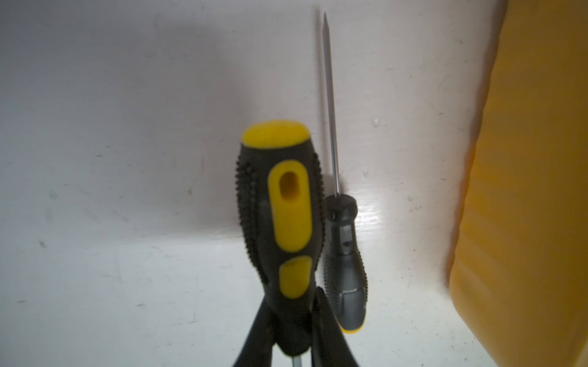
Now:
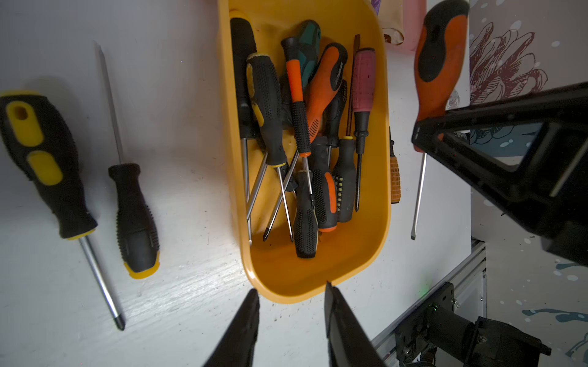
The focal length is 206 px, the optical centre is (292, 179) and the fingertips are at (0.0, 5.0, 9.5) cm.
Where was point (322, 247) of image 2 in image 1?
out of view
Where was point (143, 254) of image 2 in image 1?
[355, 315]
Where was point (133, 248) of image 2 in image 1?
[346, 308]
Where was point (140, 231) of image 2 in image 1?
[354, 292]
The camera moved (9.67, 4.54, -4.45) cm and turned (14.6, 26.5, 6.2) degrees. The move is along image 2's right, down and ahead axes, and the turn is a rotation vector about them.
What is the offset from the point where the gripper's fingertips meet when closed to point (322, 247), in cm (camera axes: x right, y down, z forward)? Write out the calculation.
In image 1: out of view, so can't triangulate
Estimated depth ~ 21.8 cm
Right of the camera ~ 3.1 cm
Down from the camera ~ 6.7 cm
From the fingertips = (right, down, depth) - fingertips = (3.1, 6.7, 21.8) - (0.0, 5.0, 9.5) = (3.1, 1.7, 12.3) cm
Would closing now pinch that exact spot? no
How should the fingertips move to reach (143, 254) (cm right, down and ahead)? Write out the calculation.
In image 1: (355, 315)
Lens distortion: small
Corrected for the turn = (355, 315) rotated by (-14.6, -26.5, -6.2) degrees = (280, 392)
Parallax in y = 392 - 254 = 138 px
Pixels from centre = 392 - 179 = 213 px
Depth = (focal length * move down - pixels from centre * move ahead) / parallax = (206 * 4.54 - 213 * (-4.45)) / 138 = (935.24 - (-947.85)) / 138 = 1883.09 / 138 = 13.6 cm
Right of the camera ~ -9.9 cm
Down from the camera ~ 4.6 cm
From the fingertips = (right, down, depth) - fingertips = (-9.9, 4.6, 13.6) - (0.0, 5.0, 9.5) = (-9.9, -0.4, 4.1) cm
Would closing now pinch that exact spot? no
